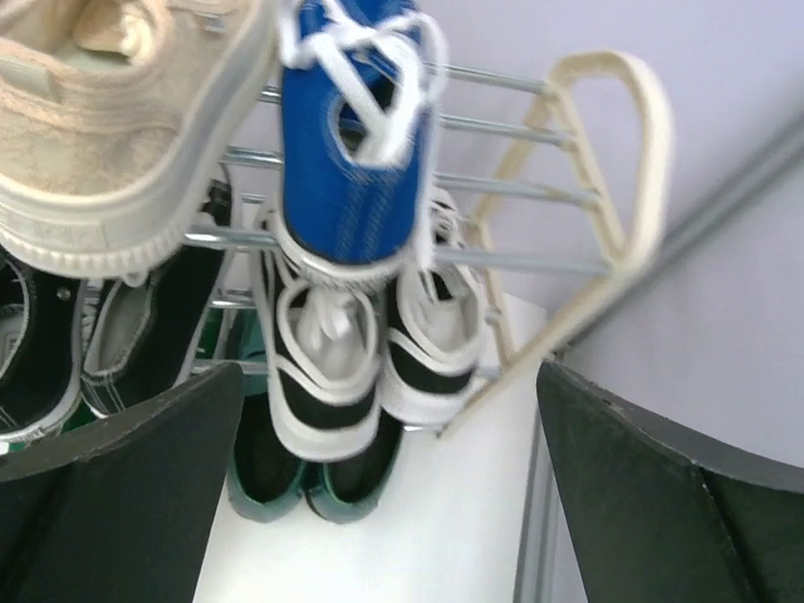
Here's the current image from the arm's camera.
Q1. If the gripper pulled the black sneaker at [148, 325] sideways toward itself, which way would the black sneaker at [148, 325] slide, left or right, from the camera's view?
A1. right

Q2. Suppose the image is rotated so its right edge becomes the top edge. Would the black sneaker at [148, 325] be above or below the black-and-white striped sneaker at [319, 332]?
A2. below

